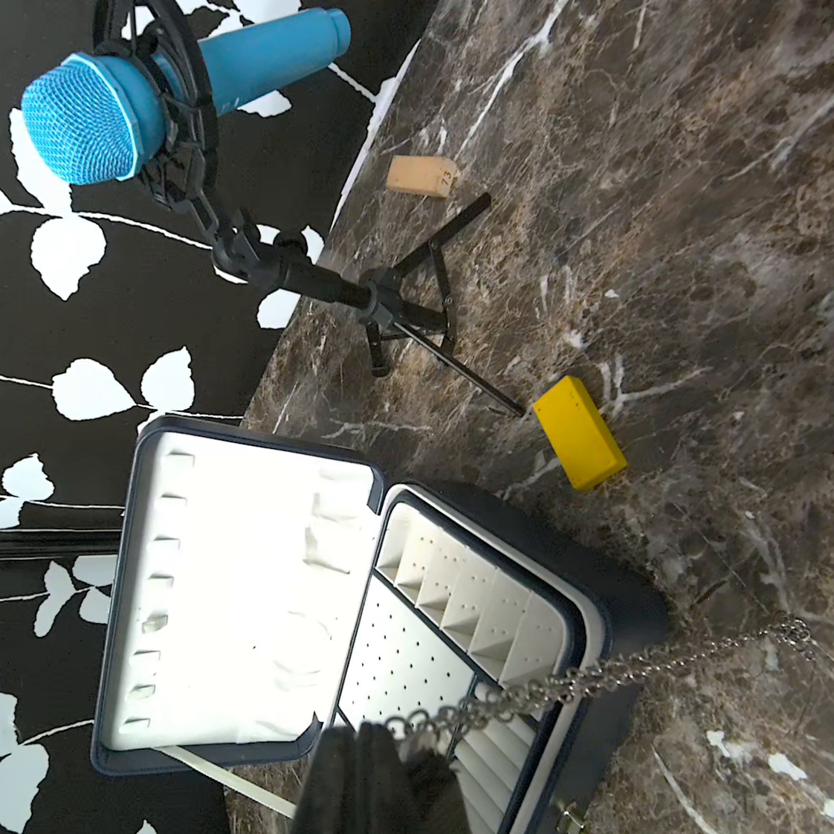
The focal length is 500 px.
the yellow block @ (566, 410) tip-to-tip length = 61 millimetres
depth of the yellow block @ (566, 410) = 301 millimetres
